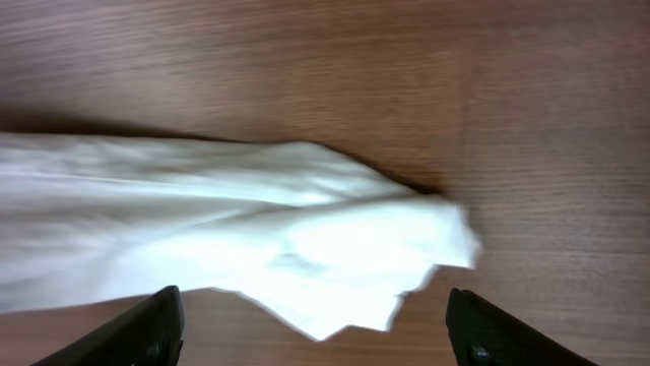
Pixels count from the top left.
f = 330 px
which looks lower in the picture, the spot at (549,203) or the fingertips The fingertips
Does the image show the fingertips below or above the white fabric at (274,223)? Below
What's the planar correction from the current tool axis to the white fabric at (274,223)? Left 3.0 cm and down 3.9 cm
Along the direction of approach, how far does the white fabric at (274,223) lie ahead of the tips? 10.6 cm
